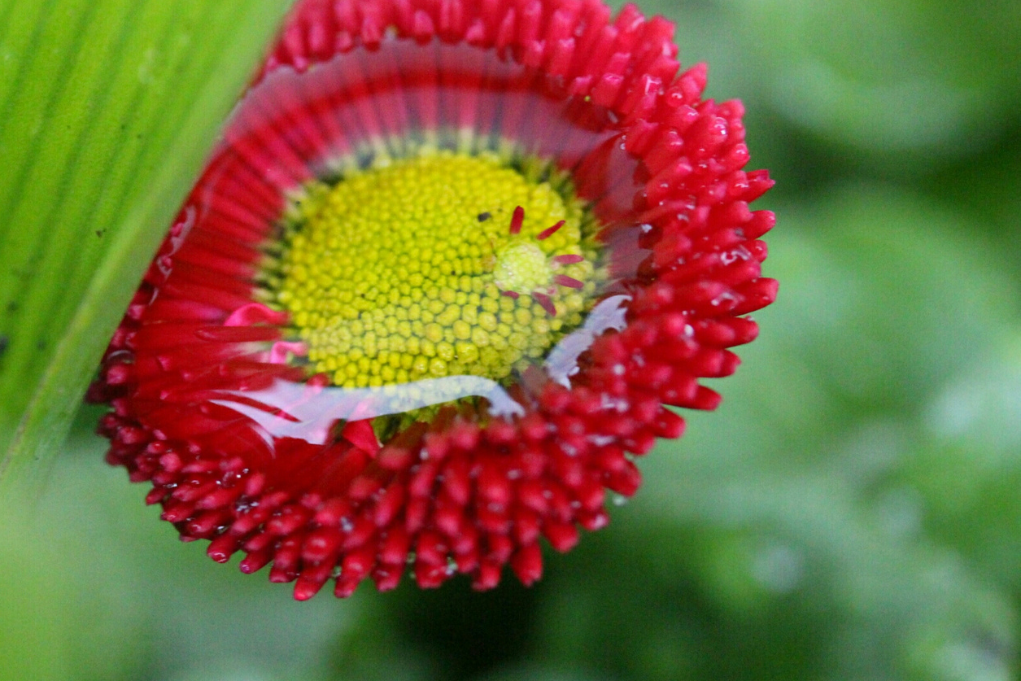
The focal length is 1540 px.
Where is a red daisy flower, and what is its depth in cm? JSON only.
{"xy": [438, 281], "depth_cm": 6.2}
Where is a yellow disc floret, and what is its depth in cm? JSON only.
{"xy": [434, 270], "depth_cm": 6.3}
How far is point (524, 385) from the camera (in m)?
0.060
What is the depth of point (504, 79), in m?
0.068
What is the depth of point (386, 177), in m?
0.069
